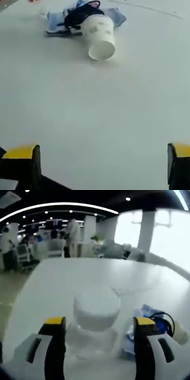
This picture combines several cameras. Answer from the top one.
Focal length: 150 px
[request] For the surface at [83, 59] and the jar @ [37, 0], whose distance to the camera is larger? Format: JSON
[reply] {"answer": "jar @ [37, 0]"}
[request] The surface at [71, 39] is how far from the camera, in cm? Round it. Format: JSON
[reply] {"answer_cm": 35}
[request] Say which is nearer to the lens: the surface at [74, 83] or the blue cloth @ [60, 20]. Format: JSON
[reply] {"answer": "surface at [74, 83]"}
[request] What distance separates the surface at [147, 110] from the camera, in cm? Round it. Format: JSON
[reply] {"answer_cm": 23}
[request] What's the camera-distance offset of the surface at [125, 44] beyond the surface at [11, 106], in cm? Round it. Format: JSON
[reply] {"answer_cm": 9}
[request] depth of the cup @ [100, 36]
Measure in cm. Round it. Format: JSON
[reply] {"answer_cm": 26}
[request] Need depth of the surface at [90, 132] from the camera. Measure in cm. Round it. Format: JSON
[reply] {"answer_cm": 22}
